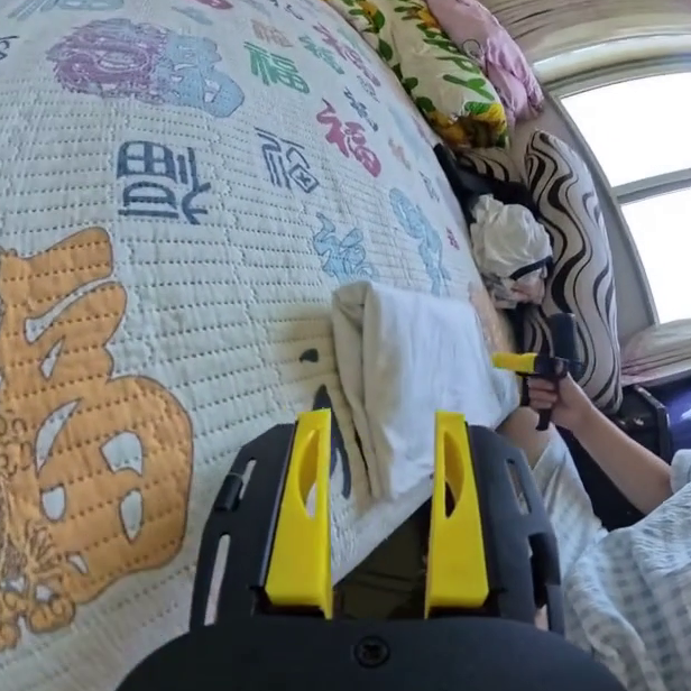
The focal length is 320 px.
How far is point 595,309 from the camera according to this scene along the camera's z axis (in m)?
0.666

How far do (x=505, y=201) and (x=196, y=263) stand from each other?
92.4 centimetres

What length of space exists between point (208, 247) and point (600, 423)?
0.583m

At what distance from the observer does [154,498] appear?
115 millimetres

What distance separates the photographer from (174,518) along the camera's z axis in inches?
4.62

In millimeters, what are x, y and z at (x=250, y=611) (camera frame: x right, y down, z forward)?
(-22, 54, 49)

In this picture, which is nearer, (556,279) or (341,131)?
(341,131)

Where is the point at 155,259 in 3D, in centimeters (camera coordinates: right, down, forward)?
(-10.3, -5.0, 15.4)

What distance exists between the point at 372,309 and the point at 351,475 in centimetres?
11.7

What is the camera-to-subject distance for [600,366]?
63.4cm

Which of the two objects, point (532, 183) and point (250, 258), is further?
point (532, 183)

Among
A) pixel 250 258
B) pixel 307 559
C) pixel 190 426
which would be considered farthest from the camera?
pixel 250 258

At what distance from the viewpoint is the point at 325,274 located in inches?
10.10

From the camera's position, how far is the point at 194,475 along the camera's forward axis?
134 millimetres

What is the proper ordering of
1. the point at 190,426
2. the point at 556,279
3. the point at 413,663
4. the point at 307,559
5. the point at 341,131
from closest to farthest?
the point at 413,663, the point at 307,559, the point at 190,426, the point at 341,131, the point at 556,279

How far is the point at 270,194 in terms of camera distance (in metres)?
0.236

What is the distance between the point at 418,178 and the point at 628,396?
2.819 ft

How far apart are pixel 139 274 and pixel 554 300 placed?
856mm

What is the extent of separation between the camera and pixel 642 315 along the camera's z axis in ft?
3.050

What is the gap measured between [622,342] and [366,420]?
1322mm

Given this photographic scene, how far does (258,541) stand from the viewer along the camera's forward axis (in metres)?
0.065

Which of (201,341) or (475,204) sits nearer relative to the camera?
(201,341)

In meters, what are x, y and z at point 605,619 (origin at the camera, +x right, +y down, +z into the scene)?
(0.213, 0.217, 0.132)
